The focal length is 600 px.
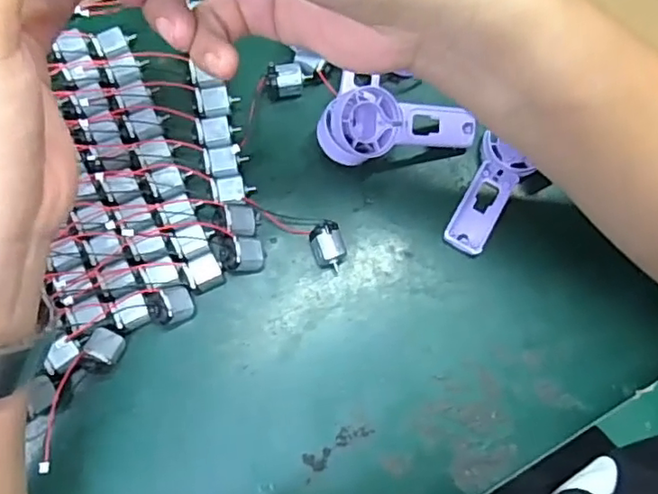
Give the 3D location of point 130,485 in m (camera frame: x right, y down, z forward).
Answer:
(-0.110, 0.132, 0.334)

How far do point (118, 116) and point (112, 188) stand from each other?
4.6cm

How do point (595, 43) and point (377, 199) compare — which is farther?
point (377, 199)

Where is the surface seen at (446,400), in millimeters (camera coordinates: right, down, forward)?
(69, 91, 357)

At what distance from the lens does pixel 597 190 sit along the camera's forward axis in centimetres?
28.6

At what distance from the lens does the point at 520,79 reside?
236 millimetres

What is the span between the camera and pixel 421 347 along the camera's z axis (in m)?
0.36

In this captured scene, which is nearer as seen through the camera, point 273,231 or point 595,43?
point 595,43

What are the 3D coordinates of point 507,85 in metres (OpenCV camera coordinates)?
(0.071, -0.064, 0.240)

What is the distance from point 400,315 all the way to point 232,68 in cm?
19.4

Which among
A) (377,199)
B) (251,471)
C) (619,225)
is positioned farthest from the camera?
(377,199)

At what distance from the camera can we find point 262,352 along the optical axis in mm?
361

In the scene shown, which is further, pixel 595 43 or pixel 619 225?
pixel 619 225

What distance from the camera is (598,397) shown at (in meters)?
0.36

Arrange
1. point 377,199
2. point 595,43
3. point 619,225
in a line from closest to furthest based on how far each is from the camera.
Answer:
1. point 595,43
2. point 619,225
3. point 377,199

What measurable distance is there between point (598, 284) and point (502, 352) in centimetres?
7.2

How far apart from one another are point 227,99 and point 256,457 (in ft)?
0.71

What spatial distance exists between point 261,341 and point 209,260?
0.06m

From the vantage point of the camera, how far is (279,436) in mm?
351

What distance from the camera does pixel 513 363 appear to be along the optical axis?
0.36 metres

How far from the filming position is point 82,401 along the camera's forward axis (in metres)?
0.35

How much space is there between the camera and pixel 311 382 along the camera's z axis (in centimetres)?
35.7

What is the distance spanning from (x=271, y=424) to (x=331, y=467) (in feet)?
0.14
